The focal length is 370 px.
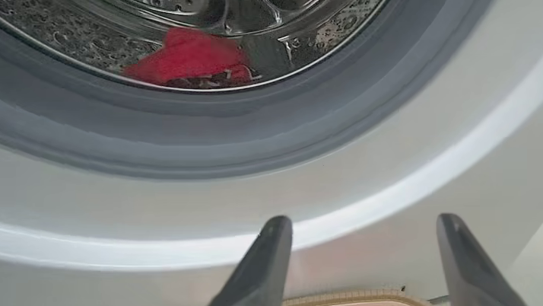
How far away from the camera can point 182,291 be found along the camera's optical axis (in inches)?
12.25

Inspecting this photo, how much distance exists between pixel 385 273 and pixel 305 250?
0.112 metres

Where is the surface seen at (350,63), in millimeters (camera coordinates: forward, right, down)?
(254, 54, -62)

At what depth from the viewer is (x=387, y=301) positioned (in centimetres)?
32.2

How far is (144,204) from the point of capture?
0.832ft

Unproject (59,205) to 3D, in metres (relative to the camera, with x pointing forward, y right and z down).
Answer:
(0.246, -0.122, 0.032)

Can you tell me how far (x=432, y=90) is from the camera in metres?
0.214

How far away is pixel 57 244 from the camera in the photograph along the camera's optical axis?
25.9 centimetres

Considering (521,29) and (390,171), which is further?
(390,171)

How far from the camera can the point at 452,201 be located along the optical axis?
267 mm

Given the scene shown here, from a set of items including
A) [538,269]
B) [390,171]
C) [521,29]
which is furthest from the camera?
[538,269]

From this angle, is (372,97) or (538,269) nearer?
(372,97)

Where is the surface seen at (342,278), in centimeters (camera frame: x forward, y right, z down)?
(33.8, 6.6, 11.8)

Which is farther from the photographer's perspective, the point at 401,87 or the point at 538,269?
the point at 538,269

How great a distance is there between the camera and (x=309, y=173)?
0.247 meters

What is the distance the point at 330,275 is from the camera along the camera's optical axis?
1.075 ft

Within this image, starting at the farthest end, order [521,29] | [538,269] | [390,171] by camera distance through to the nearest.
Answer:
[538,269] → [390,171] → [521,29]

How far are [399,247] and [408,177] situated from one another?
8.2cm

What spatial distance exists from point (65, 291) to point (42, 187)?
99mm

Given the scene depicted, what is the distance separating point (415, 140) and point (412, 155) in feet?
0.048

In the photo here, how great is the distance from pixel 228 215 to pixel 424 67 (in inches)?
6.45

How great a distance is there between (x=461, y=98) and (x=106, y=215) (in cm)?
23.4

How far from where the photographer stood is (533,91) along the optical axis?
20.4cm
